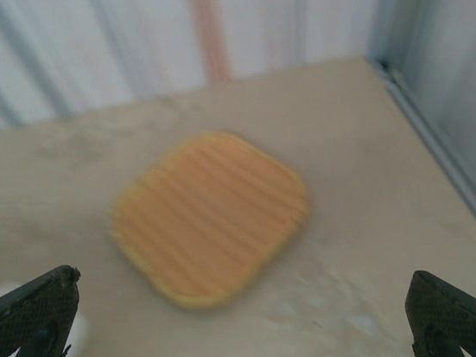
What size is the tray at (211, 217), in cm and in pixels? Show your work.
Physical size ~ 19.7 cm
Opposite edges: (145, 276), (272, 157)
Size in pixels = sqrt((272 - 145)**2 + (276 - 157)**2) = 174 px
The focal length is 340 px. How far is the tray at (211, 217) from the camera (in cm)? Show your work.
Depth = focal length * physical size / size in pixels = 340 * 19.7 / 174 = 38.5 cm
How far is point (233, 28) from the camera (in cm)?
50.4
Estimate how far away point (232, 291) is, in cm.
32.9
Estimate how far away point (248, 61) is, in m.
0.550
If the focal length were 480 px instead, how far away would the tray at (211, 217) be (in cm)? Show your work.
Depth = focal length * physical size / size in pixels = 480 * 19.7 / 174 = 54.3 cm
